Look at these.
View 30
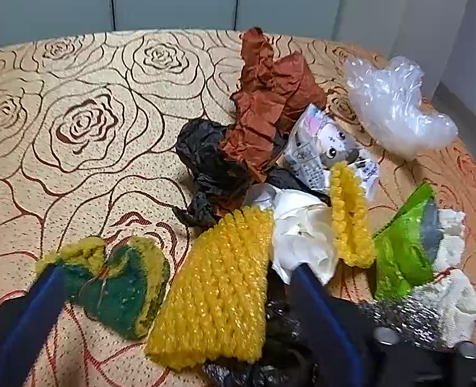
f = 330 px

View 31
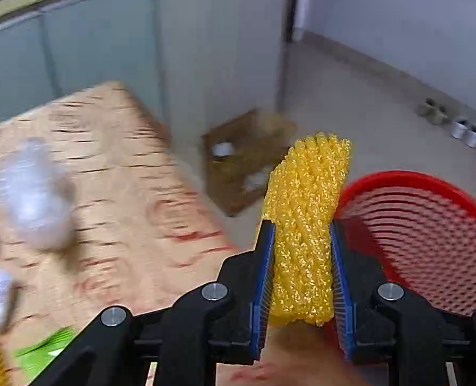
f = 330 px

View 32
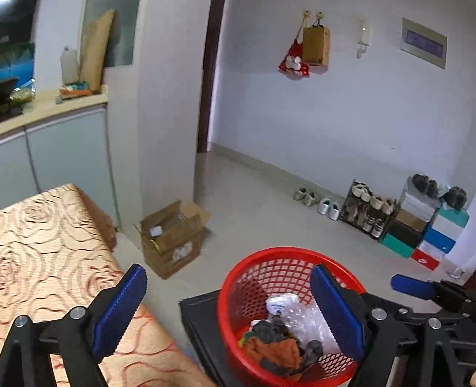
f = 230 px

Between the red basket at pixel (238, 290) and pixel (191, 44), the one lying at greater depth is pixel (191, 44).
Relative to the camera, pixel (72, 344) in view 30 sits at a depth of 14.3 cm.
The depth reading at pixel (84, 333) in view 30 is 14.9 cm.
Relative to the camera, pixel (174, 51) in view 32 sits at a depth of 69.7 cm.
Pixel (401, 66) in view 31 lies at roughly 175.1 cm from the camera.
